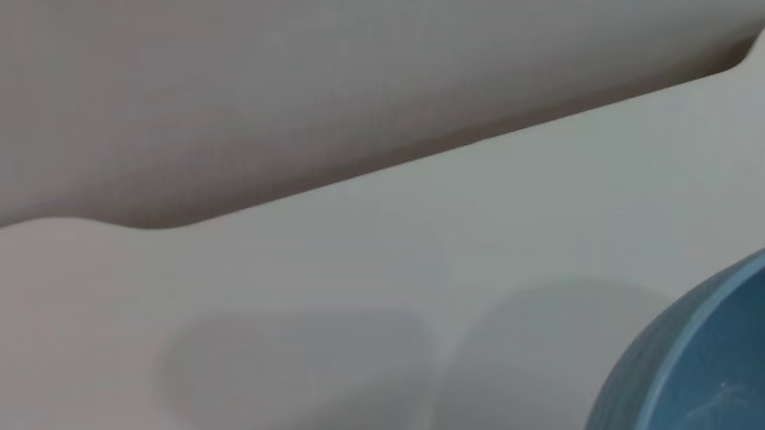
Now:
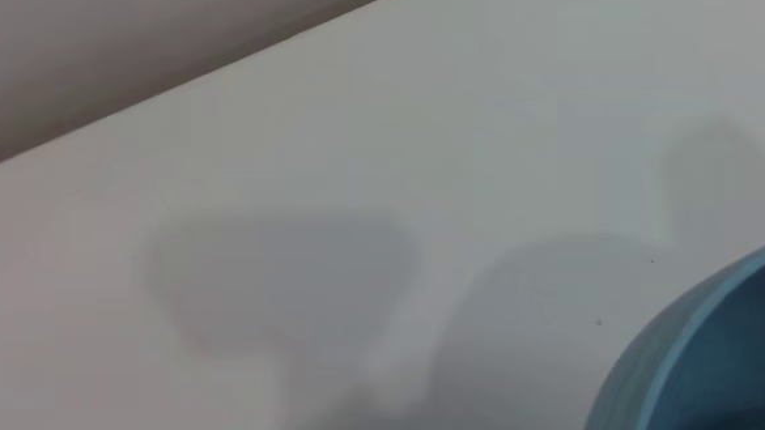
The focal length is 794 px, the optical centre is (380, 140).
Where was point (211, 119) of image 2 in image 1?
[398, 207]
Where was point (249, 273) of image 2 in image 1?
[428, 362]
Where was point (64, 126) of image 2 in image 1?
[249, 194]
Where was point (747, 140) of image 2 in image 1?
out of view
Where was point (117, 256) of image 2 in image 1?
[304, 324]
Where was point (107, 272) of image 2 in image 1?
[295, 338]
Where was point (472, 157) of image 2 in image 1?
[652, 282]
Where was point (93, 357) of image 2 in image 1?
[277, 419]
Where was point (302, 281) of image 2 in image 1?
[480, 379]
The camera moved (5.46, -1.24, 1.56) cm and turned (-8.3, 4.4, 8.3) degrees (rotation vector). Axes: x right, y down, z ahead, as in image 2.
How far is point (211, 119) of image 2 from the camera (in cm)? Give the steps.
In image 1: (398, 207)
Lens distortion: small
Corrected for the turn = (398, 207) rotated by (8.3, -4.4, -8.3) degrees = (338, 93)
Disparity in x = 338 - 211 = 127 px
Pixels from centre = 338 - 380 = -42 px
Depth = (focal length * move right - pixels from centre * move ahead) / disparity = (794 * 5.46 - (-42) * 1.56) / 127 = (4335.24 - (-65.52)) / 127 = 4400.76 / 127 = 34.7 cm
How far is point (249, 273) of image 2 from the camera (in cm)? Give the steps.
In image 1: (428, 362)
Lens distortion: small
Corrected for the turn = (428, 362) rotated by (8.3, -4.4, -8.3) degrees = (389, 237)
Disparity in x = 389 - 249 = 140 px
Pixels from centre = 389 - 380 = 9 px
Depth = (focal length * move right - pixels from centre * move ahead) / disparity = (794 * 5.46 - 9 * 1.56) / 140 = (4335.24 - 14.04) / 140 = 4321.2 / 140 = 30.9 cm
